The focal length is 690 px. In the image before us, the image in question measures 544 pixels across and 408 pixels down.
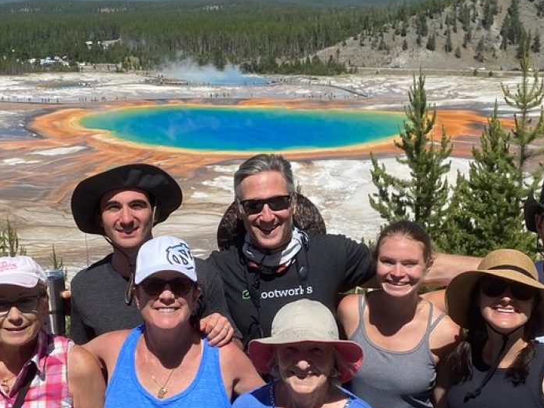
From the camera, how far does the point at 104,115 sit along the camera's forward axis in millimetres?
39347

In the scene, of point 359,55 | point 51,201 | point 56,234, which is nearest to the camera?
point 56,234

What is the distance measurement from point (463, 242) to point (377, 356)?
11837mm

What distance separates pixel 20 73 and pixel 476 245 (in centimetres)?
6089

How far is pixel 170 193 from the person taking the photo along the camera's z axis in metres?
3.31

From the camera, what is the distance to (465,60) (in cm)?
7435

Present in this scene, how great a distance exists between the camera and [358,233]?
728 inches

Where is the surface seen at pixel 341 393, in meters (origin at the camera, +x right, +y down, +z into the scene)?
(0.26, 0.70, 2.54)

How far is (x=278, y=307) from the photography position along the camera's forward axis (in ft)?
10.4

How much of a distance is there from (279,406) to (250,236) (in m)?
0.94

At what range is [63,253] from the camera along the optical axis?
17274 millimetres

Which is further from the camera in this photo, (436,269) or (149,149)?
(149,149)

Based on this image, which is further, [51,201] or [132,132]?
[132,132]

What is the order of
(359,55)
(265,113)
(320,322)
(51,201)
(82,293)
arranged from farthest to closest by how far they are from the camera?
(359,55) > (265,113) > (51,201) > (82,293) > (320,322)

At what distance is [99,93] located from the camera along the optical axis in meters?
48.5

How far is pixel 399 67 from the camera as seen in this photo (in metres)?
70.7

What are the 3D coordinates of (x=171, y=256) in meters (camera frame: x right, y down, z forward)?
(-0.39, 0.20, 2.67)

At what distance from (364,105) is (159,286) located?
4016 cm

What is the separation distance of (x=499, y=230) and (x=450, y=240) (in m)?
0.98

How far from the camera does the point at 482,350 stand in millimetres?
2843

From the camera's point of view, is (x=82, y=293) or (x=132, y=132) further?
(x=132, y=132)

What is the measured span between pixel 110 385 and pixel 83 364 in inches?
5.7

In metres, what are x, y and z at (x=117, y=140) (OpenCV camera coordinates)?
(-7.10, -2.90, 31.91)
